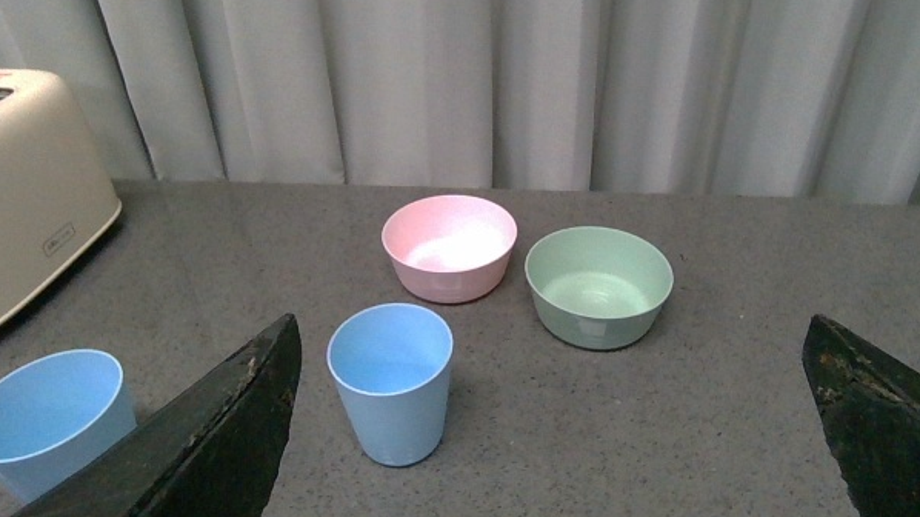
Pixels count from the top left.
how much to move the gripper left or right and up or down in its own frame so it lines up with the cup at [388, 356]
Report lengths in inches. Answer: left: 3.0 in and down: 9.1 in
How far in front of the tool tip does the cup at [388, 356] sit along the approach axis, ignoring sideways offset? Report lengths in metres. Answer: about 0.227 m
